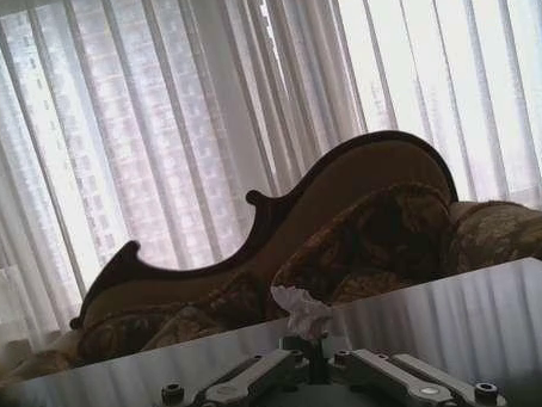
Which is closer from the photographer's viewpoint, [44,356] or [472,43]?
[44,356]

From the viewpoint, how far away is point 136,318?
67.93 inches

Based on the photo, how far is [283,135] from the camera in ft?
8.221

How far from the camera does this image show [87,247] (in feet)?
8.371

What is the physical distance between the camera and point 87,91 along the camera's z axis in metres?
2.498

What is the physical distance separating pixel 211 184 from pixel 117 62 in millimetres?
785

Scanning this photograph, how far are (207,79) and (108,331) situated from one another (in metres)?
1.379

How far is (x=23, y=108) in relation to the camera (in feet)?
8.237

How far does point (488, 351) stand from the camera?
0.439 m

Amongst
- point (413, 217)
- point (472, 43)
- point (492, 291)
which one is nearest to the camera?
point (492, 291)

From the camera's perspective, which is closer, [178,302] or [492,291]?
[492,291]

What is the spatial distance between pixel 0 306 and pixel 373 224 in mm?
2178

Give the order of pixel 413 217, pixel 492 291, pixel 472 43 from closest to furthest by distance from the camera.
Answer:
pixel 492 291 < pixel 413 217 < pixel 472 43

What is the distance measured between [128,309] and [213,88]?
4.099 feet

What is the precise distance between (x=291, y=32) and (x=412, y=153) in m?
1.036

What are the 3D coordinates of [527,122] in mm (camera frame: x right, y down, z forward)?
(1358, -430, 2445)

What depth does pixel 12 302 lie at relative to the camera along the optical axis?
2620 mm

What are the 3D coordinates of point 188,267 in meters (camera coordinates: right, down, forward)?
(-0.448, 0.352, 2.543)

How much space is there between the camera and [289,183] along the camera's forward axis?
252.5 cm

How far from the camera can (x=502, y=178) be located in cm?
246.4

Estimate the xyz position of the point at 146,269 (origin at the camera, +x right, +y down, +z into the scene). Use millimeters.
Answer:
(-518, 275, 1955)

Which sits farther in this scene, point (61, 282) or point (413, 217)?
point (61, 282)

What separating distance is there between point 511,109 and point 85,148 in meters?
2.261
